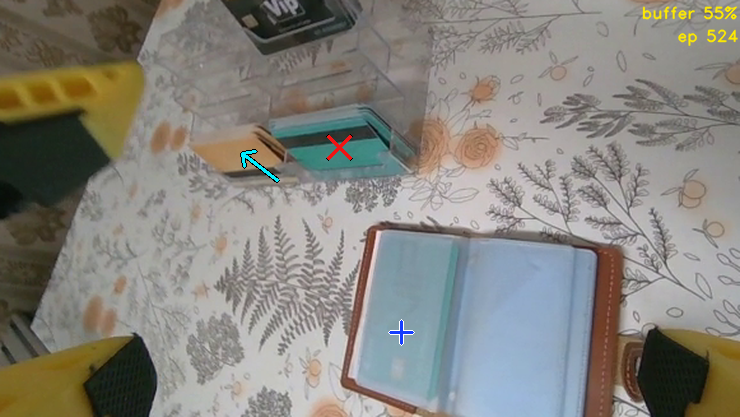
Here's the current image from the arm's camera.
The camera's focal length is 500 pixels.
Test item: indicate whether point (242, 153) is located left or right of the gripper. left
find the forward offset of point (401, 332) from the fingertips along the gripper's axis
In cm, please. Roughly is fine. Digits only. 15
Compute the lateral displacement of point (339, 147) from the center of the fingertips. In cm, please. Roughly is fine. left by 3
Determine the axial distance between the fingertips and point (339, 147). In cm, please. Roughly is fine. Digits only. 24
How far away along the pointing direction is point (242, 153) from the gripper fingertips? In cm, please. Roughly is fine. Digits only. 28
